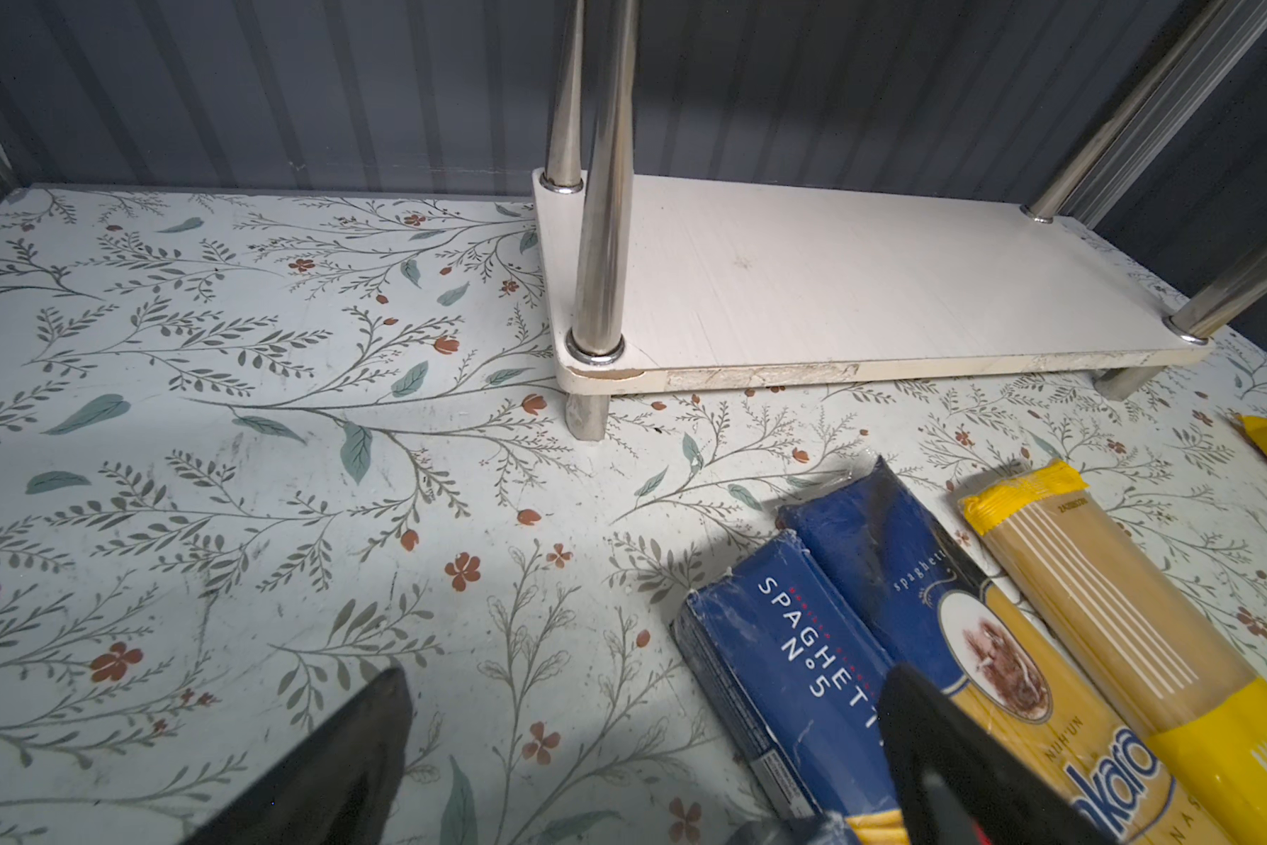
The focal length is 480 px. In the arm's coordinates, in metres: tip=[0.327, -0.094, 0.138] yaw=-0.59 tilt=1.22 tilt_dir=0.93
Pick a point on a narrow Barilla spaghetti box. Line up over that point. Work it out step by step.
Narrow Barilla spaghetti box: pixel (788, 663)
Where the gripper would land: (594, 791)
Gap right in the image ≈ 0.071 m
Gap up in the image ≈ 0.034 m
Image right, in the arm's axes = (cos(yaw), sin(yaw)) = (cos(-0.59), sin(-0.59)) = (0.831, -0.556)
Image up, in the arm's axes = (-sin(yaw), cos(yaw)) = (0.556, 0.831)
Move = gap right * image right + gap up * image up = 0.071 * (0.831, -0.556) + 0.034 * (0.556, 0.831) = (0.078, -0.011) m
Target = tip + move = (0.327, -0.094) + (0.078, -0.011) = (0.405, -0.105) m
Distance to move = sqrt(0.078^2 + (-0.011)^2) = 0.079 m
Lined up before moving (within 0.02 m)? 0.079 >= 0.02, so no
